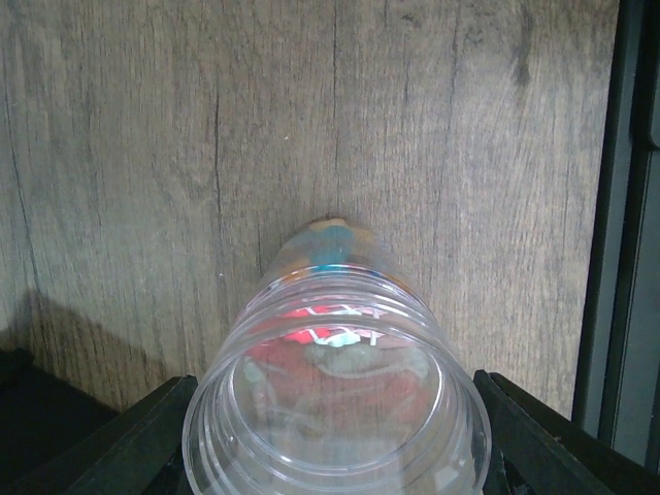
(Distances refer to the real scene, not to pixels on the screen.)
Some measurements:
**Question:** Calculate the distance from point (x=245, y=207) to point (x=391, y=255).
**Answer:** About 80 mm

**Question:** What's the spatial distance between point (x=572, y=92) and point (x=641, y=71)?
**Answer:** About 33 mm

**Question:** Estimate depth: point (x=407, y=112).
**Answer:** About 200 mm

